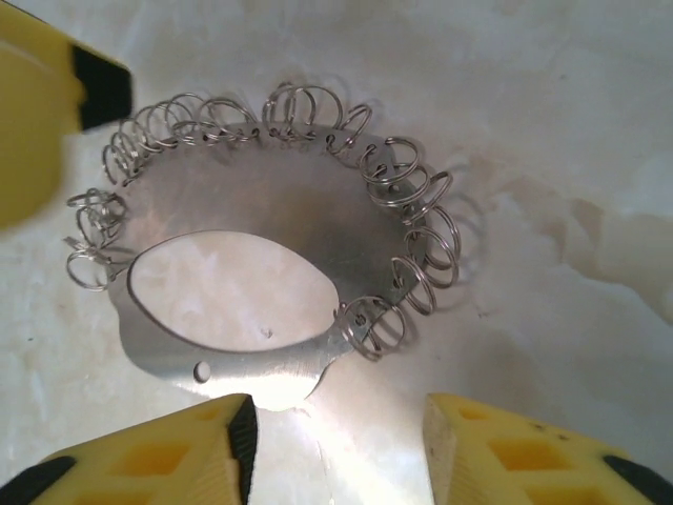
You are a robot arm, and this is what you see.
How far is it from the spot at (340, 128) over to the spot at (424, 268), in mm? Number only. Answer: 68
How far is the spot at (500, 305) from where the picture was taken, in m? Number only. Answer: 0.133
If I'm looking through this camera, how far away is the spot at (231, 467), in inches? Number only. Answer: 3.1
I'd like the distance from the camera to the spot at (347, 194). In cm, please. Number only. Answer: 16.3
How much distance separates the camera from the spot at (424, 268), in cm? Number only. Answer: 14.5
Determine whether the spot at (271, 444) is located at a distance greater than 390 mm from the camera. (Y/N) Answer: N
